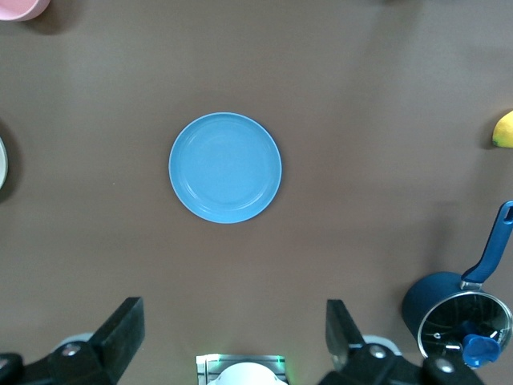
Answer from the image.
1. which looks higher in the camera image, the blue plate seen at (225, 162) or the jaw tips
The blue plate seen at (225, 162) is higher in the camera image.
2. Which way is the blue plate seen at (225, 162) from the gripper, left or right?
The blue plate seen at (225, 162) is positioned to the gripper's left.
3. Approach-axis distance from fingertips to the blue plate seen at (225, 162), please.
Looking down the gripper's axis, the fingertips are behind the blue plate seen at (225, 162) by 41.5 cm.
